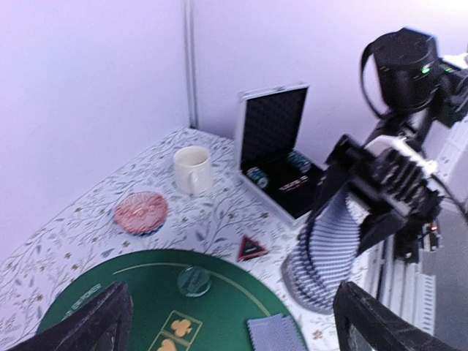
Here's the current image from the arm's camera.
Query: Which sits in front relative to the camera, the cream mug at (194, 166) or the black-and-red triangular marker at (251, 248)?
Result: the black-and-red triangular marker
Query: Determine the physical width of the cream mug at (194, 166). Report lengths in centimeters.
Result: 8.7 cm
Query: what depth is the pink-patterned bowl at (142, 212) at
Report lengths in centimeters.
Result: 53.7 cm
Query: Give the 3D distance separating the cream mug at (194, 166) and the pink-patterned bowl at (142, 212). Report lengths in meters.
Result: 0.160 m
